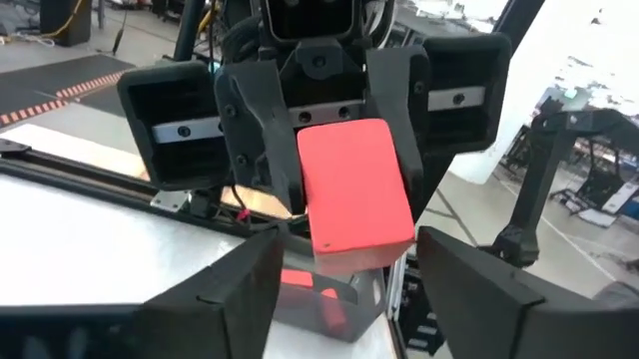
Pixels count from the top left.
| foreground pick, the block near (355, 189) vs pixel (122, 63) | The block near (355, 189). |
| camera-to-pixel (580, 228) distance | 406.3 cm. |
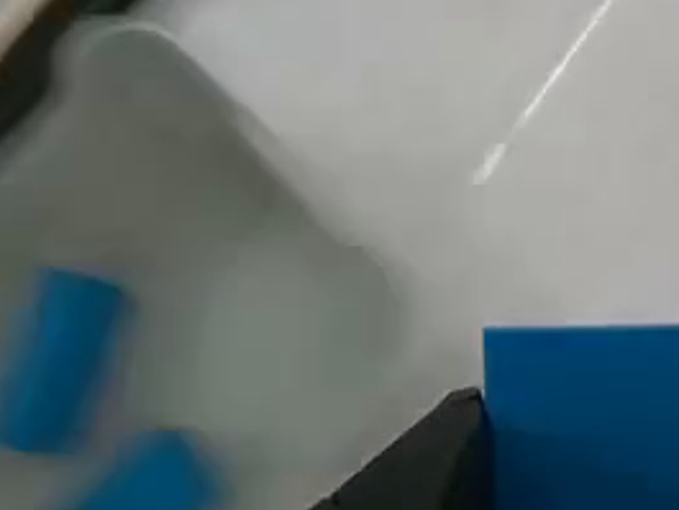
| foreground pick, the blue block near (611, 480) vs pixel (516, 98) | The blue block near (611, 480). |
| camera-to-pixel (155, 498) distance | 30.4 cm. |
